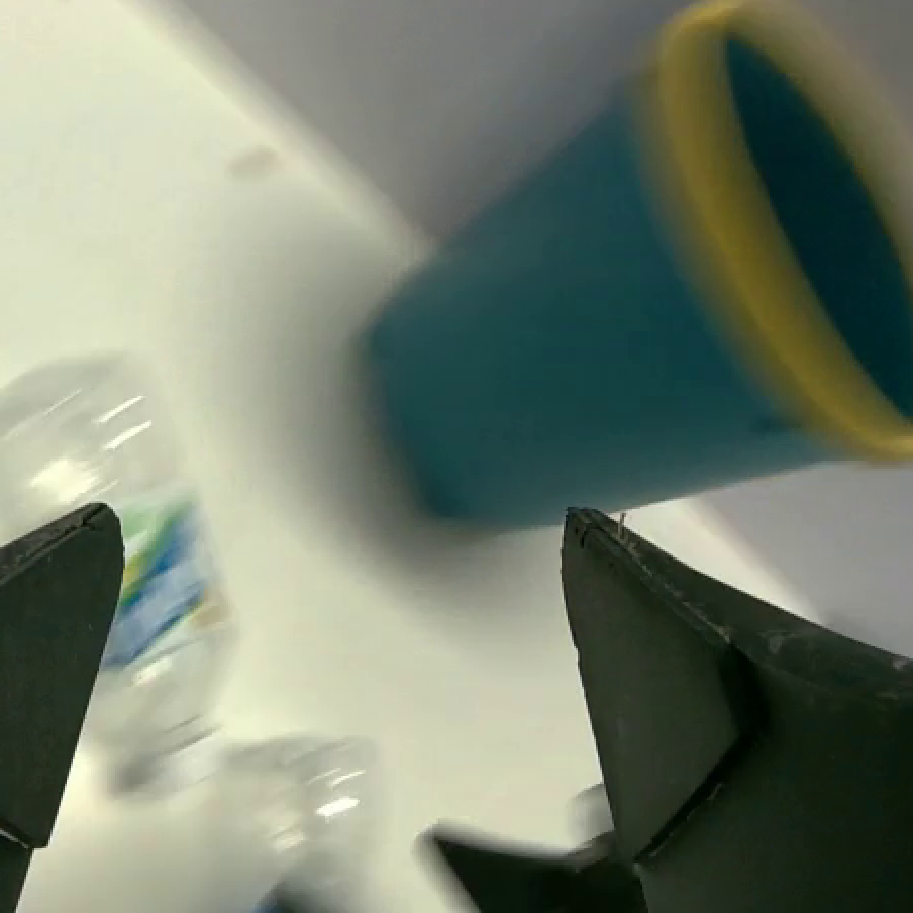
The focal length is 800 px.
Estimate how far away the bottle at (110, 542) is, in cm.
41.2
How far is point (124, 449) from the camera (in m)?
0.428
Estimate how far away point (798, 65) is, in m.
0.446
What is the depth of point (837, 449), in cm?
34.4
